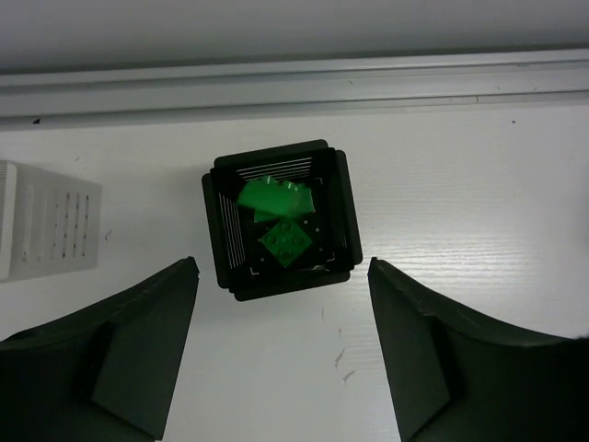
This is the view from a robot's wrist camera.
### How wide is the black bin at 281,221 from the gripper's point of view? Give it in cm. Roughly is fine.
It measures about 9 cm.

### In terms of distance to the camera, which is greater: the black bin at 281,221 or the back rail?
The back rail lies farther out.

### Please report the distance between the lens and the white slatted bin at 46,221. Give it in cm. Roughly is fine.
About 25 cm from the camera.

